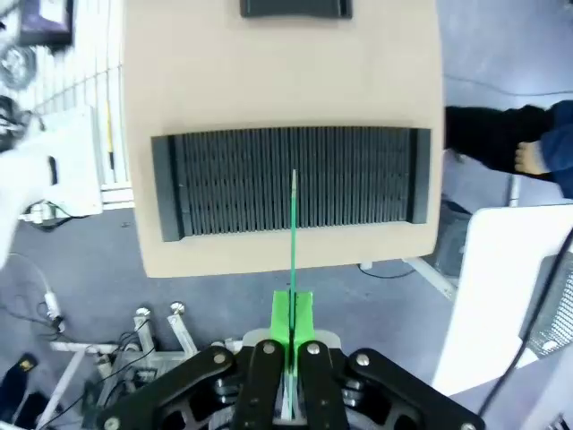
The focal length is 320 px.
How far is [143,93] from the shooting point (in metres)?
0.483

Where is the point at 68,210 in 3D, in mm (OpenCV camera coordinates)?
(-514, -31, 630)

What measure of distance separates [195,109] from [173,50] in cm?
11.6

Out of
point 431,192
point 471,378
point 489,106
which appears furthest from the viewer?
point 489,106

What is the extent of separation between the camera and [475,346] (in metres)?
0.773

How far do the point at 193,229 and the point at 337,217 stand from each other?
0.257 metres

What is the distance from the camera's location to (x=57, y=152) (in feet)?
1.923

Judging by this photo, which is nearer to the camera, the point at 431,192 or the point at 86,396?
the point at 431,192

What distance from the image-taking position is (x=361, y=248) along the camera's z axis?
0.618 meters

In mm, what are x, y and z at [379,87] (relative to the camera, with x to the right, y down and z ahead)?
(169, -248, 531)

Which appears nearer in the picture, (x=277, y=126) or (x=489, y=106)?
(x=277, y=126)

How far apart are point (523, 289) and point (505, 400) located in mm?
2366

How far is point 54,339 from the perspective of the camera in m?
1.595

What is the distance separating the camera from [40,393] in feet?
5.629

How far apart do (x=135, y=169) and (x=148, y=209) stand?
0.075 m

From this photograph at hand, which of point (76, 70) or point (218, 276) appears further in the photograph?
point (218, 276)

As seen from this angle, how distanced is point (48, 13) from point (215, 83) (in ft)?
1.548

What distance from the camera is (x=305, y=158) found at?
532 mm

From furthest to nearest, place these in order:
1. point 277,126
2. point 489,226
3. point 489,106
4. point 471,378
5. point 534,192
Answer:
point 534,192 → point 489,106 → point 471,378 → point 489,226 → point 277,126

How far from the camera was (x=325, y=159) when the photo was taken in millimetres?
538

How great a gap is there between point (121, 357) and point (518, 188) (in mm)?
2608

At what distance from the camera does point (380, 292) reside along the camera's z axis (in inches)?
69.37

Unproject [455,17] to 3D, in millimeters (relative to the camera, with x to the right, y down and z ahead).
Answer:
(905, -1102, 1284)
